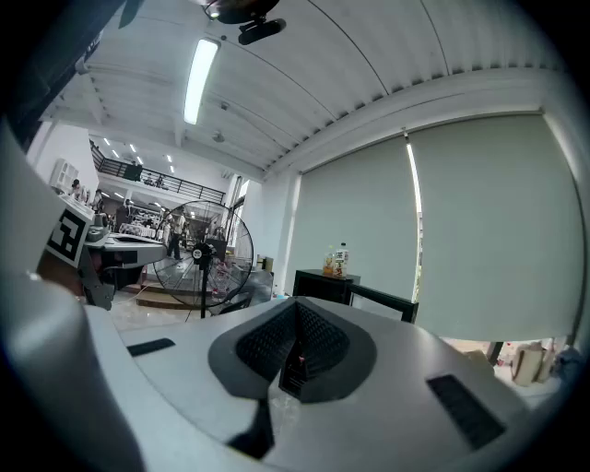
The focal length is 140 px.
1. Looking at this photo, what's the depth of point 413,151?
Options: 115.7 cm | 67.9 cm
115.7 cm
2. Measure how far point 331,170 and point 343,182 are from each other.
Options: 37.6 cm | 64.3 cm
37.6 cm
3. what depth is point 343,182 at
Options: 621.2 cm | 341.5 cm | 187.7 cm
187.7 cm
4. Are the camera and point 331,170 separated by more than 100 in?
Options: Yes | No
No
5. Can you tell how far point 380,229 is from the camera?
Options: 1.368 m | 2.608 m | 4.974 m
1.368 m
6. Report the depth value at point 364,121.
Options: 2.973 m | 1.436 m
1.436 m
